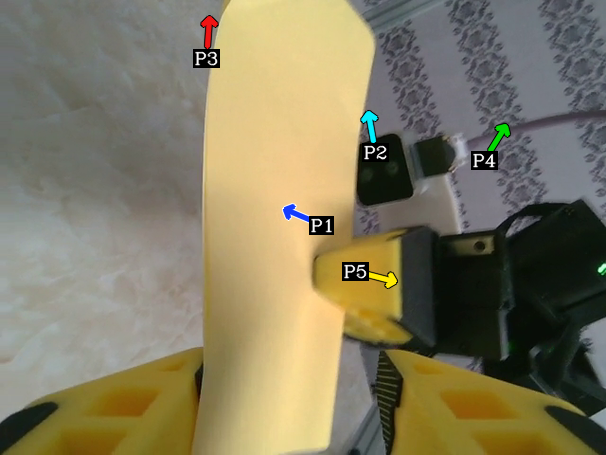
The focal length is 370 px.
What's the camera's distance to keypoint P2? 78.1cm
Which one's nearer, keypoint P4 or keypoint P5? keypoint P5
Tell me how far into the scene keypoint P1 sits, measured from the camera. 14.7cm
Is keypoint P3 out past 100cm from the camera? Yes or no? no
